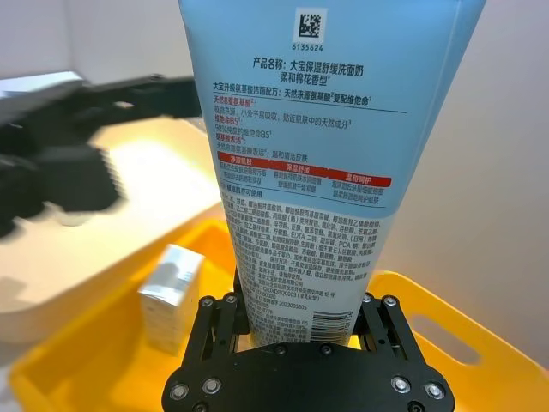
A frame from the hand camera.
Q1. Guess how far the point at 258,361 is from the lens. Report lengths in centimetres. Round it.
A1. Depth: 12 cm.

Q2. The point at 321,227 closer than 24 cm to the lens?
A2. Yes.

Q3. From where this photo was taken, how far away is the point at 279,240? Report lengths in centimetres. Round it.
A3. It's 11 cm away.

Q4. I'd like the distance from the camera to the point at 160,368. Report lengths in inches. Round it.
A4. The depth is 13 in.

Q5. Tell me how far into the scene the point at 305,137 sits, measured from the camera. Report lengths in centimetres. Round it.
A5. Estimated at 9 cm.

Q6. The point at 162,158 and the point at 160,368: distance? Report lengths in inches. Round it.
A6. approx 14 in

